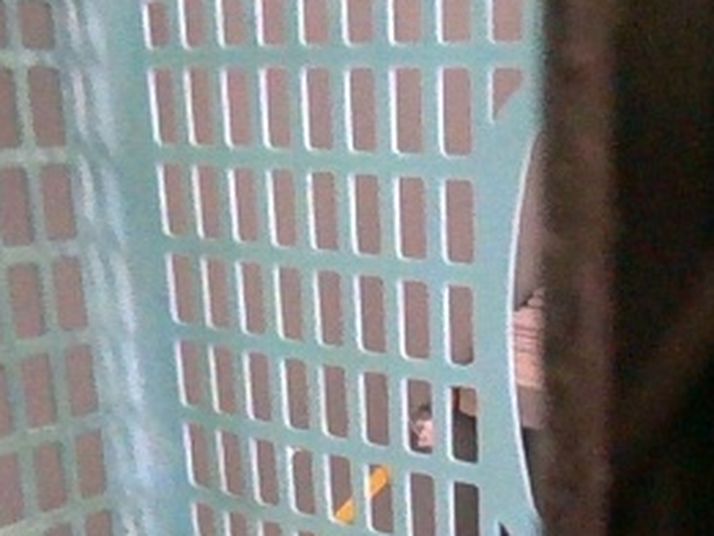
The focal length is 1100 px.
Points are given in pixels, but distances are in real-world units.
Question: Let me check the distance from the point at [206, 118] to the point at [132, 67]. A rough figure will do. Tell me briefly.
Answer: It's about 3 cm.

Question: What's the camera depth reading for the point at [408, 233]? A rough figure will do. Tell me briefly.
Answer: 27 cm, roughly.

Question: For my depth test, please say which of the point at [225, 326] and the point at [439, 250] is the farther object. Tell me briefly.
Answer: It's the point at [225, 326].

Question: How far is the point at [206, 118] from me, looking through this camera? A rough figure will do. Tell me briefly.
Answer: Approximately 31 cm.

